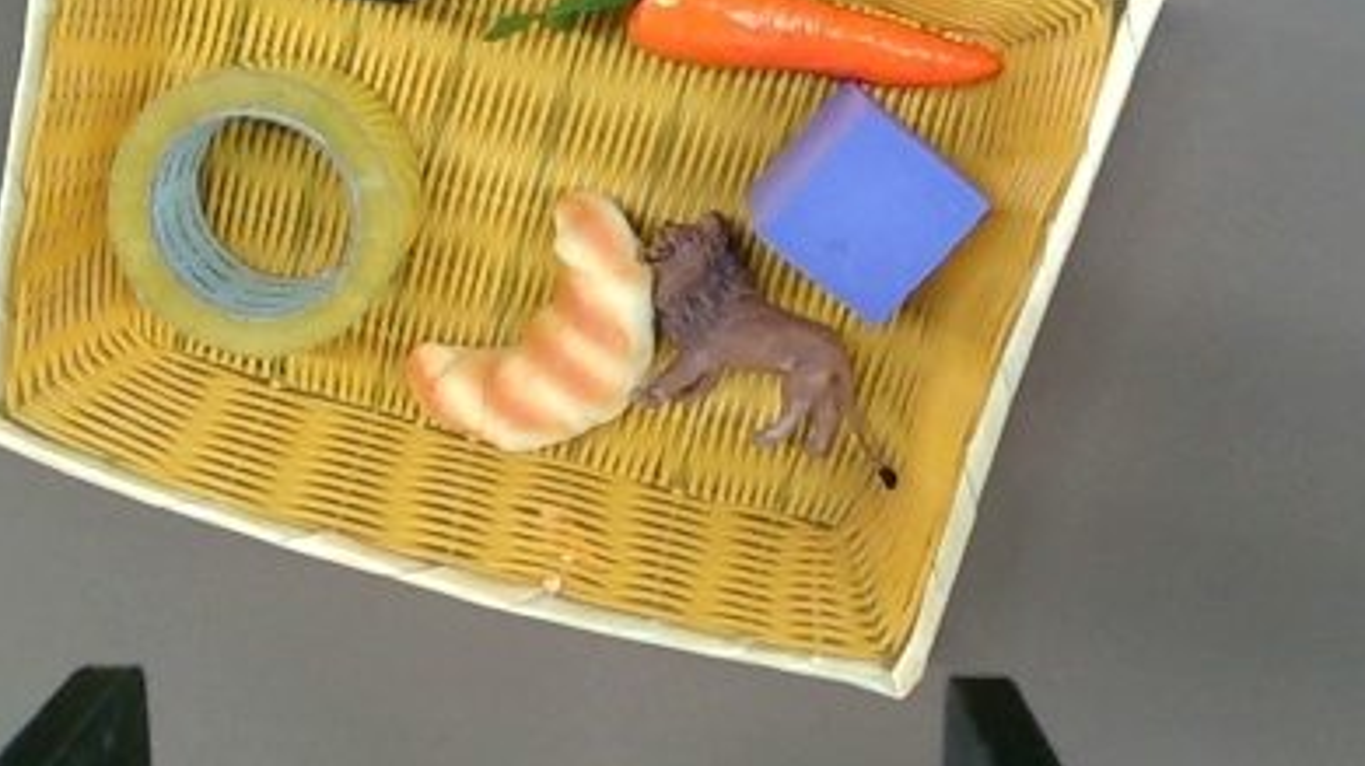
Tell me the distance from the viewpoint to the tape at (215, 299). Estimated at 53 centimeters.
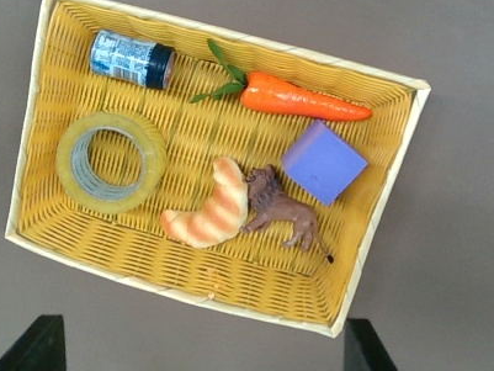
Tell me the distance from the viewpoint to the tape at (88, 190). Estimated at 53 centimeters.
